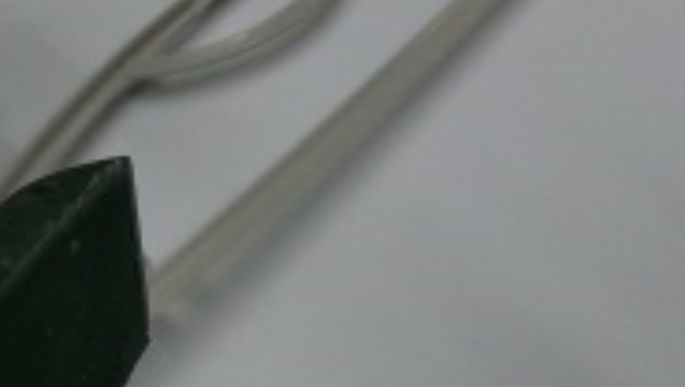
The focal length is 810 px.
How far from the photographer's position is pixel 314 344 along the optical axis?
222 mm

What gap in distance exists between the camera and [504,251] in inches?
9.11

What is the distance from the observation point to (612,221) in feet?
0.76

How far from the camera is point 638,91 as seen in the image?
0.860 feet

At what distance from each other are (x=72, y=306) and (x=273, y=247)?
0.16 meters

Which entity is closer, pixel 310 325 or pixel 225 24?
pixel 310 325

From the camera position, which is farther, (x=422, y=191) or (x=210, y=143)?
(x=210, y=143)

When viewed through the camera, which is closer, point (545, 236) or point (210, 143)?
point (545, 236)

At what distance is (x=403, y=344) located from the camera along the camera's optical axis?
0.716ft

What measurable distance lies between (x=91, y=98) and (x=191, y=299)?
99 mm

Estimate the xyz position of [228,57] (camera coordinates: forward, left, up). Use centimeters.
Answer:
(29.9, 4.1, 5.0)

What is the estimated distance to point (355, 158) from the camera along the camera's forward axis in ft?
0.86

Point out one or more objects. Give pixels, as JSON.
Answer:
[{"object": "hanger", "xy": [381, 76]}]

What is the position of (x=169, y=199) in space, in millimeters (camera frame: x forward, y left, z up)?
(262, 54, -1)

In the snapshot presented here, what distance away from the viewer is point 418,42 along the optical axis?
292mm

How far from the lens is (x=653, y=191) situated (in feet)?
0.77

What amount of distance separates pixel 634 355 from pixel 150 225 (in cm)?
14.7
